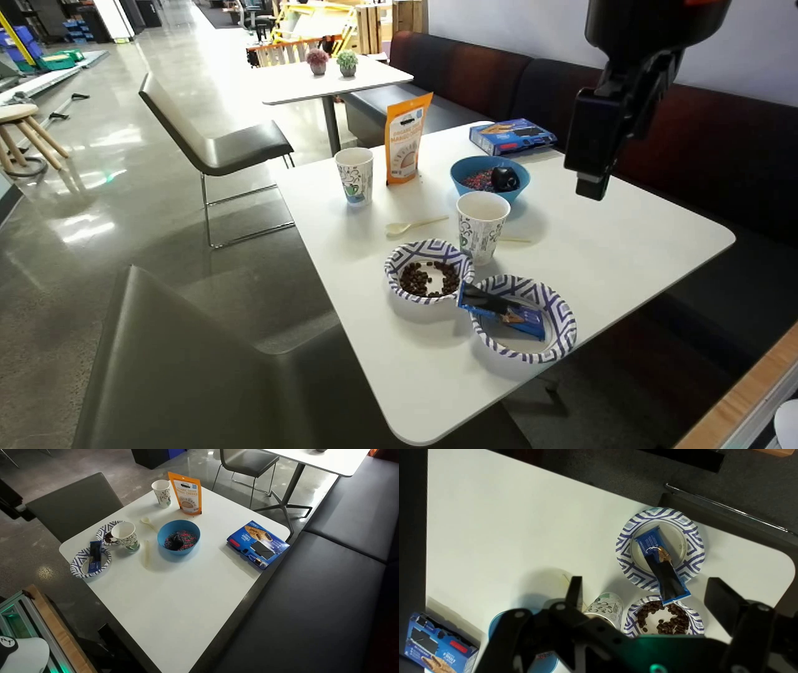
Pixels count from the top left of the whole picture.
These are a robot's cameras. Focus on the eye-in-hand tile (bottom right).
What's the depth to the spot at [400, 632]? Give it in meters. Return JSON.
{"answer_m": 0.732}
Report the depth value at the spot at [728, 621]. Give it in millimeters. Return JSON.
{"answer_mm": 133}
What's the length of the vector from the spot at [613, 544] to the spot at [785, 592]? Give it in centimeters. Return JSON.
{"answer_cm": 32.5}
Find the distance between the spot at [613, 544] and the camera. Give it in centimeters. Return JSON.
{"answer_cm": 45.1}
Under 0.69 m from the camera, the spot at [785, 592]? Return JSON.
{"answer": true}
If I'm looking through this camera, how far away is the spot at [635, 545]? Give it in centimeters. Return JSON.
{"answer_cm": 43.7}
